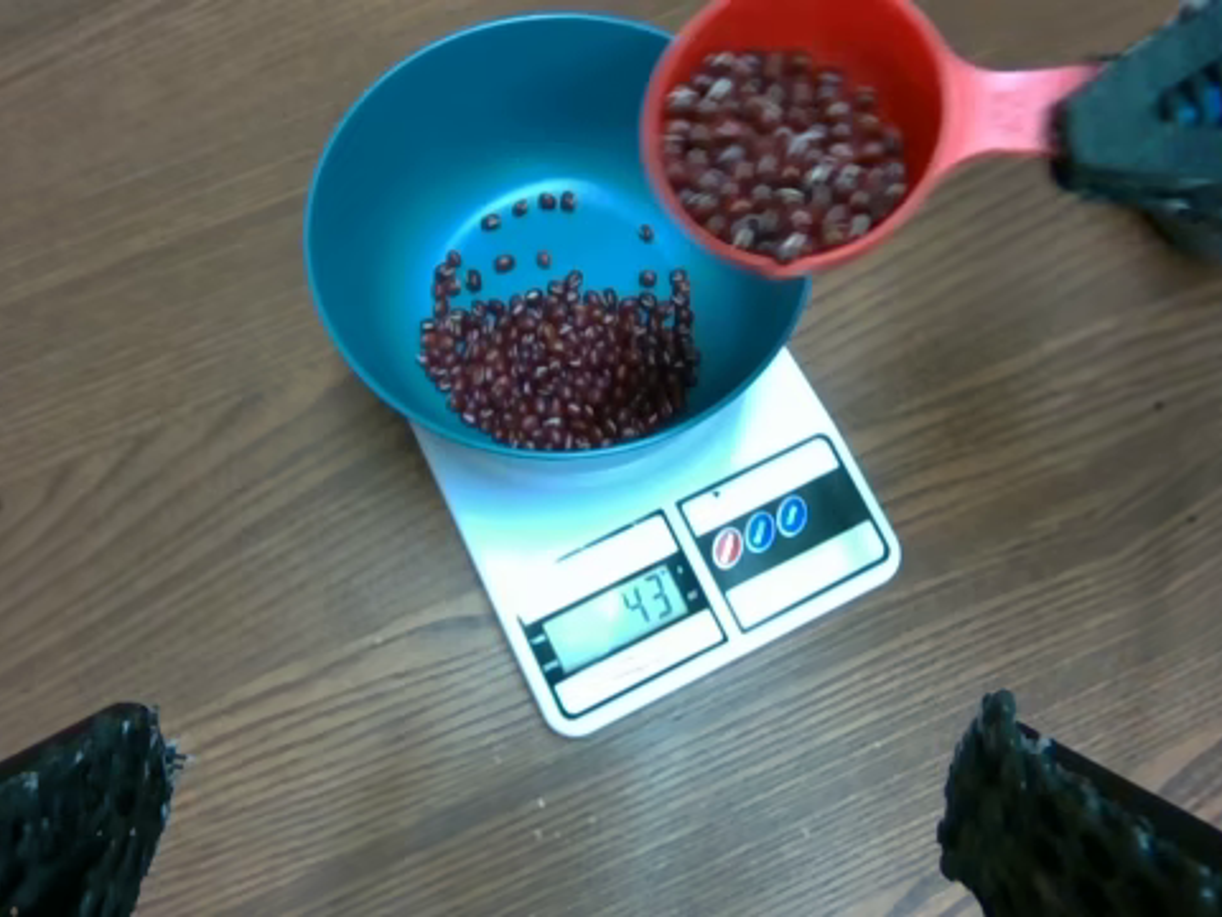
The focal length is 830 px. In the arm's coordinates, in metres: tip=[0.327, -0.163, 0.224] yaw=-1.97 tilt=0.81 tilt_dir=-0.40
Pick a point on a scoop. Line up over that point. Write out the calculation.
Scoop: at (966, 110)
Going straight down, the gripper lands at: (564, 764)
Gap right in the picture ≈ 0.080 m
Gap up in the picture ≈ 0.122 m
Picture right, in the arm's axes = (cos(yaw), sin(yaw)) = (cos(-1.97), sin(-1.97)) = (-0.389, -0.921)
Picture up, in the arm's axes = (-sin(yaw), cos(yaw)) = (0.921, -0.389)
Move = gap right × picture right + gap up × picture up = 0.080 × (-0.389, -0.921) + 0.122 × (0.921, -0.389) = (0.081, -0.121) m
New position = tip + move = (0.327, -0.163) + (0.081, -0.121) = (0.408, -0.284) m
Distance to move = √(0.081² + (-0.121)²) = 0.146 m
Lined up to begin with (within 0.02 m)? 0.146 ≥ 0.02, so no
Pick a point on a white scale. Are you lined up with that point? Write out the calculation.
White scale: at (660, 556)
Going straight down, the gripper lands at: (564, 764)
Gap right in the picture ≈ 0.037 m
Gap up in the picture ≈ 0.075 m
Picture right, in the arm's axes = (cos(yaw), sin(yaw)) = (cos(-1.97), sin(-1.97)) = (-0.389, -0.921)
Picture up, in the arm's axes = (-sin(yaw), cos(yaw)) = (0.921, -0.389)
Move = gap right × picture right + gap up × picture up = 0.037 × (-0.389, -0.921) + 0.075 × (0.921, -0.389) = (0.055, -0.063) m
New position = tip + move = (0.327, -0.163) + (0.055, -0.063) = (0.382, -0.226) m
Distance to move = √(0.055² + (-0.063)²) = 0.084 m
Lined up (within 0.02 m)? 0.084 ≥ 0.02, so no
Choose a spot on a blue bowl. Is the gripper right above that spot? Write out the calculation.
Blue bowl: at (497, 123)
Going straight down, the gripper lands at: (564, 764)
Gap right in the picture ≈ -0.028 m
Gap up in the picture ≈ 0.237 m
Picture right, in the arm's axes = (cos(yaw), sin(yaw)) = (cos(-1.97), sin(-1.97)) = (-0.389, -0.921)
Picture up, in the arm's axes = (-sin(yaw), cos(yaw)) = (0.921, -0.389)
Move = gap right × picture right + gap up × picture up = -0.028 × (-0.389, -0.921) + 0.237 × (0.921, -0.389) = (0.229, -0.066) m
New position = tip + move = (0.327, -0.163) + (0.229, -0.066) = (0.556, -0.229) m
Distance to move = √(0.229² + (-0.066)²) = 0.238 m
Lined up (within 0.02 m)? 0.238 ≥ 0.02, so no
